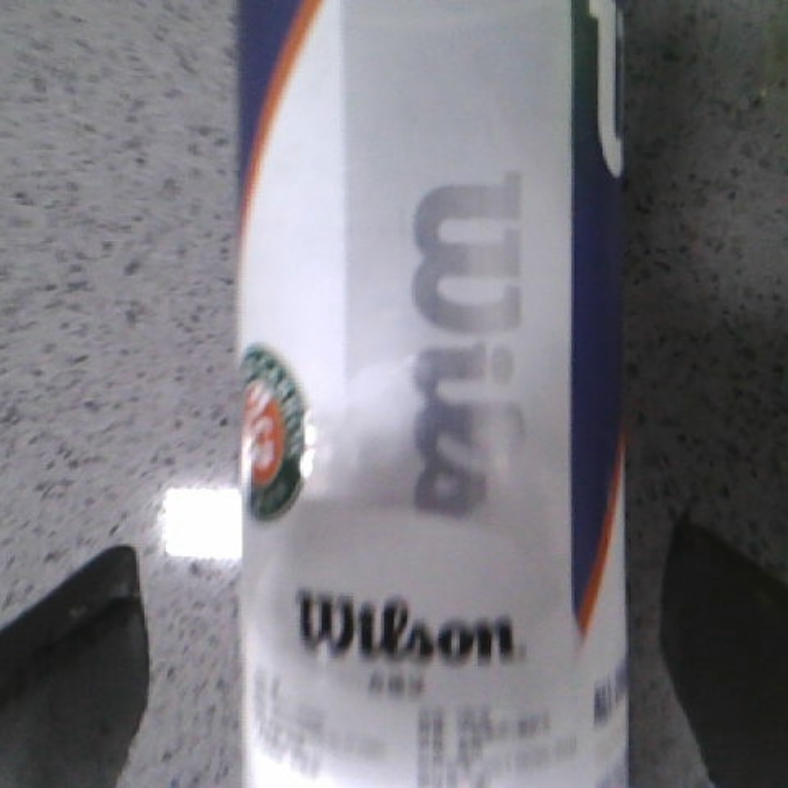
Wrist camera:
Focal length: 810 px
Input: Is the can at column 435, row 631 at a distance of less than 3 centimetres from the tips of the gripper fingers? (yes/no)
Output: Yes.
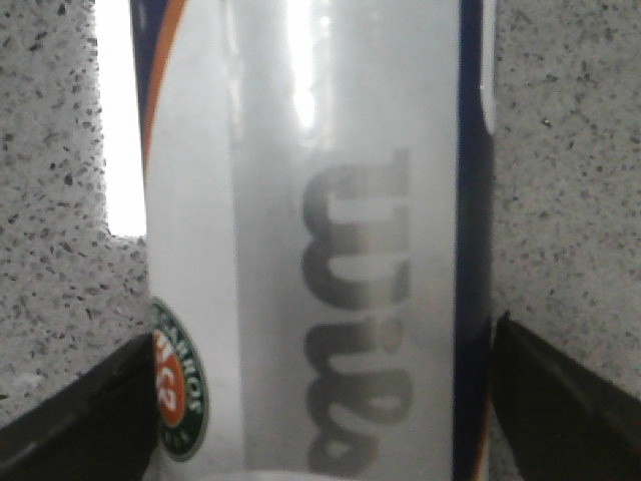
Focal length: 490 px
Input: Is the can at column 316, row 137 at a distance of less than 12 centimetres from the tips of the gripper fingers? (yes/no)
Output: Yes.
